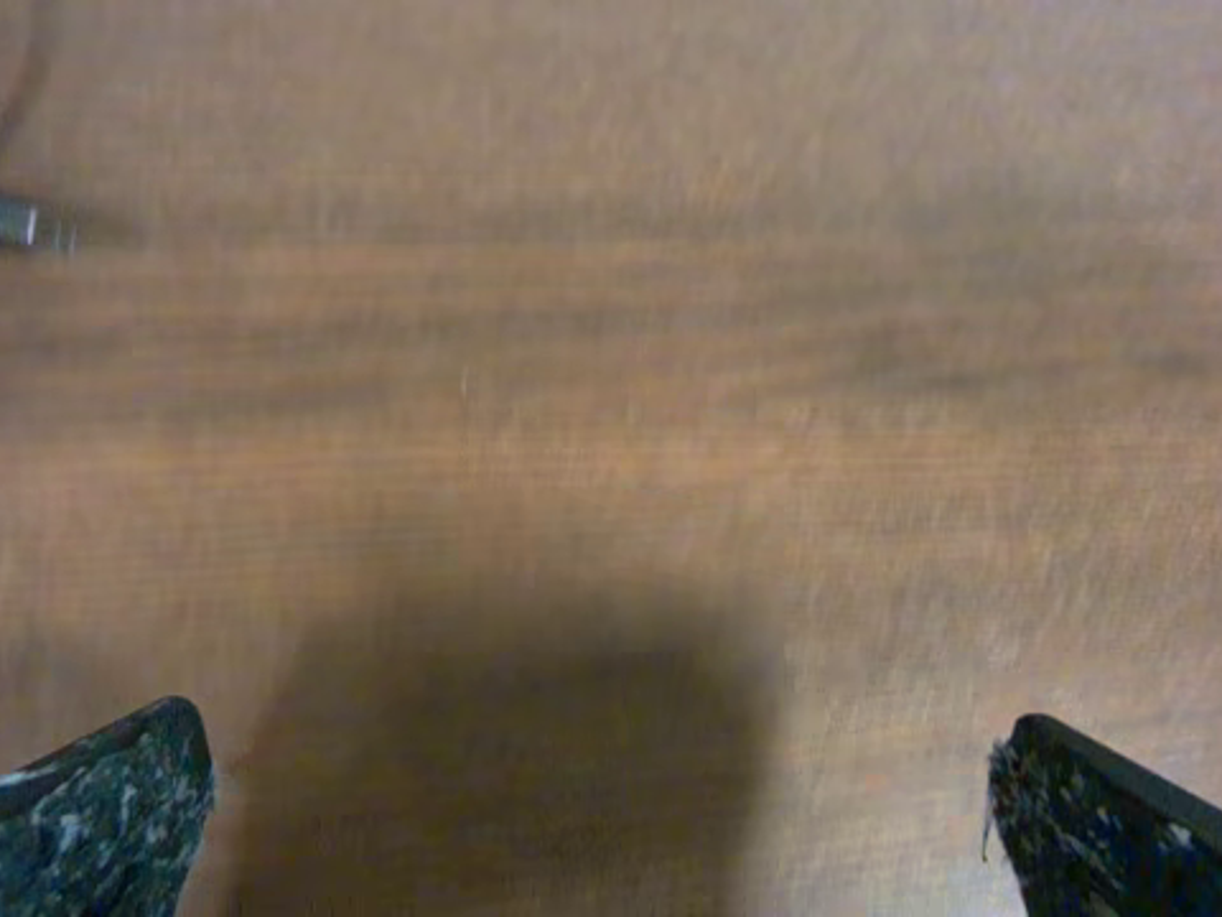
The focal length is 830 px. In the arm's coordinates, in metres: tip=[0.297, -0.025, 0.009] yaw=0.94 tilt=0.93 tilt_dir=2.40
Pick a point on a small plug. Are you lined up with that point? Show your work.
Small plug: pixel (3, 227)
Where the gripper would land, going straight down: (594, 774)
Offset right in the picture ≈ -0.099 m
Offset up in the picture ≈ 0.080 m
Picture right, in the arm's axes = (cos(yaw), sin(yaw)) = (cos(0.94), sin(0.94)) = (0.590, 0.808)
Picture up, in the arm's axes = (-sin(yaw), cos(yaw)) = (-0.808, 0.590)
Move = offset right × picture right + offset up × picture up = -0.099 × (0.590, 0.808) + 0.080 × (-0.808, 0.590) = (-0.123, -0.033) m
New position = tip + move = (0.297, -0.025) + (-0.123, -0.033) = (0.174, -0.058) m
Distance to move = √((-0.123)² + (-0.033)²) = 0.127 m
Lined up (within 0.02 m)? 0.127 ≥ 0.02, so no
